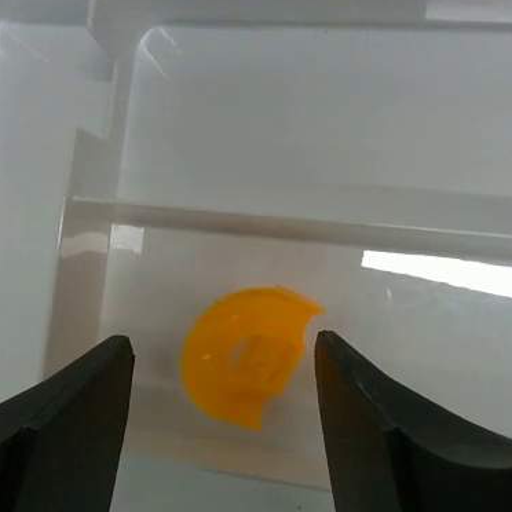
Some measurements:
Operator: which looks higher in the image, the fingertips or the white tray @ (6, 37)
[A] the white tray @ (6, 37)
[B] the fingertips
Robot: A
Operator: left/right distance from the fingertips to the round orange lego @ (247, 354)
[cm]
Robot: 0.7 centimeters to the right.
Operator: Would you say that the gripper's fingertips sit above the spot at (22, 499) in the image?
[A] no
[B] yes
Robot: B
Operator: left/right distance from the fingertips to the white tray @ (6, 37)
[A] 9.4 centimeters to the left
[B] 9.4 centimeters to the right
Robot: A
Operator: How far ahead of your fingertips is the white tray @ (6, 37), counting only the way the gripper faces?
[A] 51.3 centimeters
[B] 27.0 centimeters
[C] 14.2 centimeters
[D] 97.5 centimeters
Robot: C
